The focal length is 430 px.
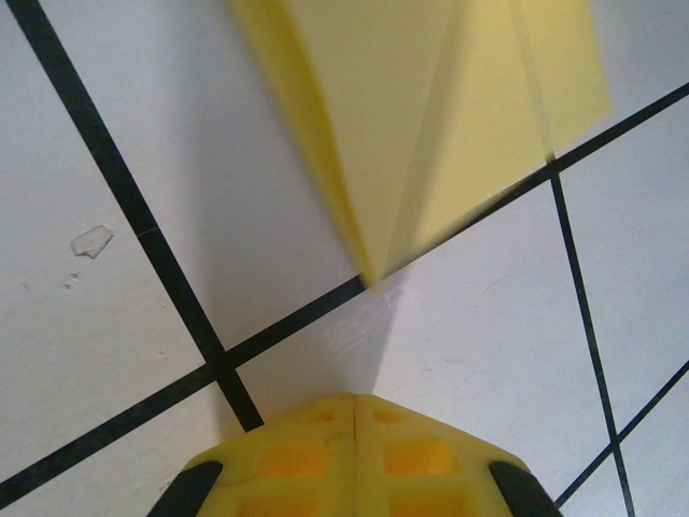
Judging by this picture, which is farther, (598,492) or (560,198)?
(598,492)

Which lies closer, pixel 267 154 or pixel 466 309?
pixel 267 154

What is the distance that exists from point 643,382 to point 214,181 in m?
0.162

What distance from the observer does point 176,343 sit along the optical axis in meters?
0.077

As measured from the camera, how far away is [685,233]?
0.504ft

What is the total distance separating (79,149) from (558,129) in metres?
0.115

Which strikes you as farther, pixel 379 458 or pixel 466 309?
pixel 466 309

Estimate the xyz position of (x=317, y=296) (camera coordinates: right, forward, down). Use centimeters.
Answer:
(-0.5, 8.9, 0.7)

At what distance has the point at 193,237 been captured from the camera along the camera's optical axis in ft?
0.250

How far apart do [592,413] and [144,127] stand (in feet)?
0.501

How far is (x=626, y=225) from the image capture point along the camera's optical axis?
0.136 meters

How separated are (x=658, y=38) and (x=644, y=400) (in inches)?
4.84

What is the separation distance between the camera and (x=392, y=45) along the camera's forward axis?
3.56 inches

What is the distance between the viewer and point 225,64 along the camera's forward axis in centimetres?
7.5

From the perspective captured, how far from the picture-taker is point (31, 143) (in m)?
0.064

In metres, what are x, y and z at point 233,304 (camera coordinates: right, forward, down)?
(-0.021, 0.081, 0.008)

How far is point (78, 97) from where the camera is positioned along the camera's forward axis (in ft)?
0.216

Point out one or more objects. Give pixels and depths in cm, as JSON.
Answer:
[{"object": "small scuff", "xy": [92, 240], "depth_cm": 6.9}]
